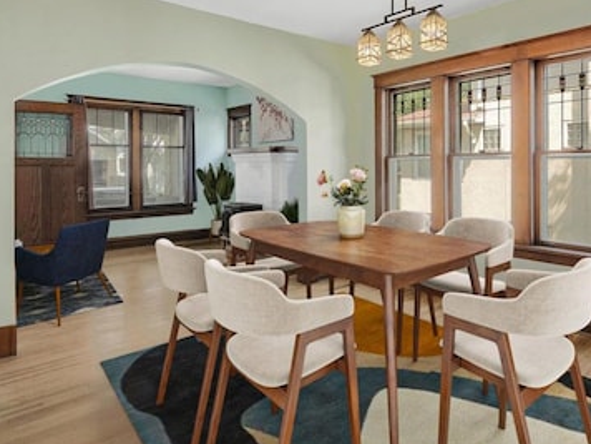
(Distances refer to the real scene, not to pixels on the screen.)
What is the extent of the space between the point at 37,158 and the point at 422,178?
529 cm

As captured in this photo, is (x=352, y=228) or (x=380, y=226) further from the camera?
(x=380, y=226)

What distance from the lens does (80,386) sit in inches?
113

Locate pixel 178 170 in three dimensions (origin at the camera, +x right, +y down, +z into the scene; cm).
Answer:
(-195, -95, 774)

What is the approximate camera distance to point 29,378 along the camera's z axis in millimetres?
3037

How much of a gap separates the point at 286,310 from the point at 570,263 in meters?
2.67

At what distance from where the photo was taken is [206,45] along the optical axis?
3962 millimetres

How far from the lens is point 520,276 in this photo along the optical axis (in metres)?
2.00

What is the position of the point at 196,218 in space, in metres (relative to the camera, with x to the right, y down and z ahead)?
(-1.64, -0.11, 7.86)

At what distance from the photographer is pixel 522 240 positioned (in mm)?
3421

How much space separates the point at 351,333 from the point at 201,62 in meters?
3.15

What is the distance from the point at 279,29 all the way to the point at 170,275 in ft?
10.3

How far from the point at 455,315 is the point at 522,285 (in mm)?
633

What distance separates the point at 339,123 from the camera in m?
4.97

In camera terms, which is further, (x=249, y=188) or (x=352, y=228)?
(x=249, y=188)

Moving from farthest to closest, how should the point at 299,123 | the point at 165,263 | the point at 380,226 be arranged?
the point at 299,123, the point at 380,226, the point at 165,263

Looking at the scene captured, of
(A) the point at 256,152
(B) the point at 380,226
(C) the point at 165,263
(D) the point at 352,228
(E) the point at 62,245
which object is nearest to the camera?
(C) the point at 165,263

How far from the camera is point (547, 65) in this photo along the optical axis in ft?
10.3

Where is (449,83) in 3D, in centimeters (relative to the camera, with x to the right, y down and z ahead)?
(158, -142, 396)

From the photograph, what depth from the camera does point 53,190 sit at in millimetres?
6599

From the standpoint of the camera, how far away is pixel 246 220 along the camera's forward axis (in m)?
3.46

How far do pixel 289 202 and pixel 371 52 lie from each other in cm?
352

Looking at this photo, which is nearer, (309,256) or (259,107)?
(309,256)
